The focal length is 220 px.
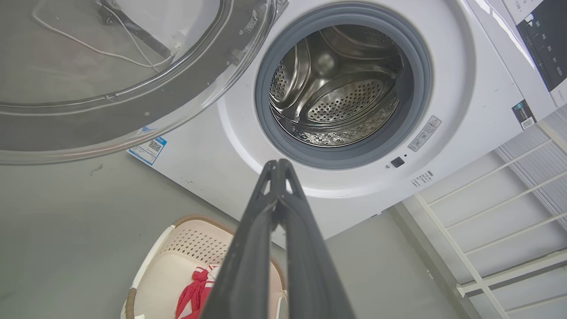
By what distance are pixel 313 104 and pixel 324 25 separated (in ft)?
1.542

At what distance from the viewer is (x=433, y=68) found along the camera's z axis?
0.386 m

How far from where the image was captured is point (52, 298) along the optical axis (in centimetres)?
34.8

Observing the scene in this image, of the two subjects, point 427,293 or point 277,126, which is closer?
point 277,126

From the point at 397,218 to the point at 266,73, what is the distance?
1694 millimetres

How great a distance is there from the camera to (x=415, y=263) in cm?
139.8

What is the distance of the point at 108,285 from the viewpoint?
0.410 meters

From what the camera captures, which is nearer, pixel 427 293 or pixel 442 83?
pixel 442 83

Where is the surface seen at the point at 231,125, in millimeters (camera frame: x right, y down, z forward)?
(-115, -67, 500)

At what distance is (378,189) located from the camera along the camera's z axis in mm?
538

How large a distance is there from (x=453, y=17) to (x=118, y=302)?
78.5 centimetres

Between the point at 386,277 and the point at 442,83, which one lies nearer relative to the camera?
the point at 442,83

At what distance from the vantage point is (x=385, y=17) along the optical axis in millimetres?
355

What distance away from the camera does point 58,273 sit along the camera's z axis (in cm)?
37.3

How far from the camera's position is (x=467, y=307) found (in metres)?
1.381

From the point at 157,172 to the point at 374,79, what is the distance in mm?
760

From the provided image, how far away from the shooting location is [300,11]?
0.367 m

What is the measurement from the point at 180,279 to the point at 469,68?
73.0cm

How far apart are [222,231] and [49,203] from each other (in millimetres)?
359

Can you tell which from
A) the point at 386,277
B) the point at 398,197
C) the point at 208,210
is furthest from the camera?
the point at 386,277

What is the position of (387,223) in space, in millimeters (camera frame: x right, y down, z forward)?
(746, 487, 1517)

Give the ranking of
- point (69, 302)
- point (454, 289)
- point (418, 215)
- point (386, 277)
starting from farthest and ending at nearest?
point (418, 215), point (454, 289), point (386, 277), point (69, 302)

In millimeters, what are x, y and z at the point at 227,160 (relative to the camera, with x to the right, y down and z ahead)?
(-136, 15, 538)
